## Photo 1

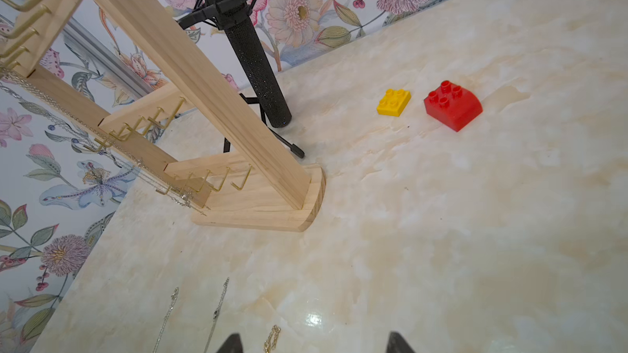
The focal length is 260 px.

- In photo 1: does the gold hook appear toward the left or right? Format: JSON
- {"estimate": "left"}
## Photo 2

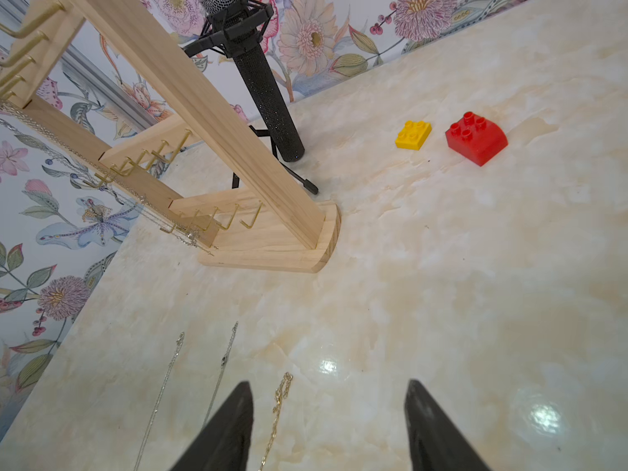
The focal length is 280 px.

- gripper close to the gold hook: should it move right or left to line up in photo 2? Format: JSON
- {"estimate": "left"}
